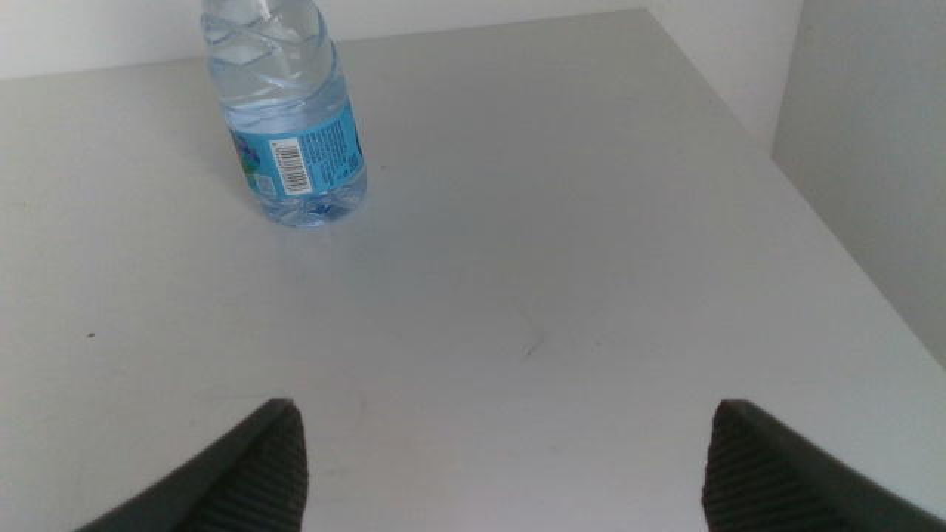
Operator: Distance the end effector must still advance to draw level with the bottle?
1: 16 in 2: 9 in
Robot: 2
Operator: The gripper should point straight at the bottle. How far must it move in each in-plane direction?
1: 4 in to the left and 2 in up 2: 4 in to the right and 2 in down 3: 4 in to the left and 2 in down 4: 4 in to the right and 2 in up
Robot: 1
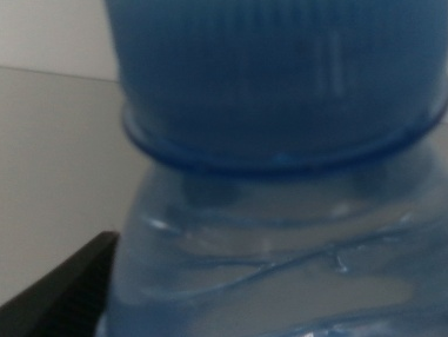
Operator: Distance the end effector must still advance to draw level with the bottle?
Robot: 5 in.
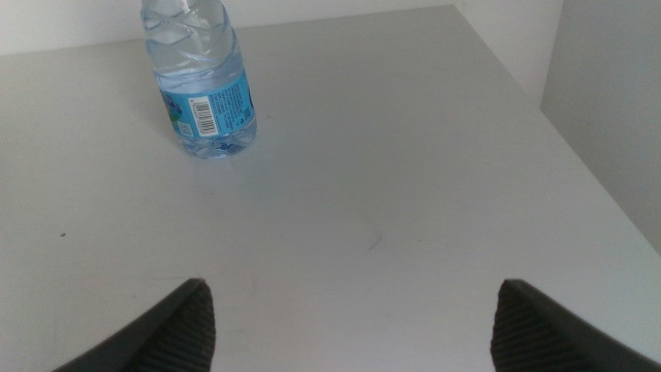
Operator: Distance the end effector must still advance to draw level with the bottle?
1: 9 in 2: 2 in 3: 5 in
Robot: 1
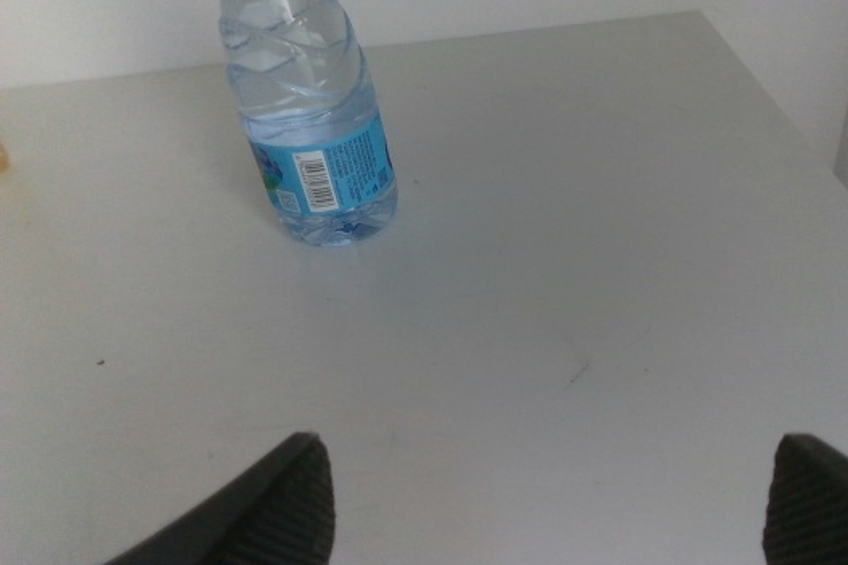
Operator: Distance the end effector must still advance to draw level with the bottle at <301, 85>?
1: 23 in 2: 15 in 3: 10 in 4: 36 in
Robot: 3
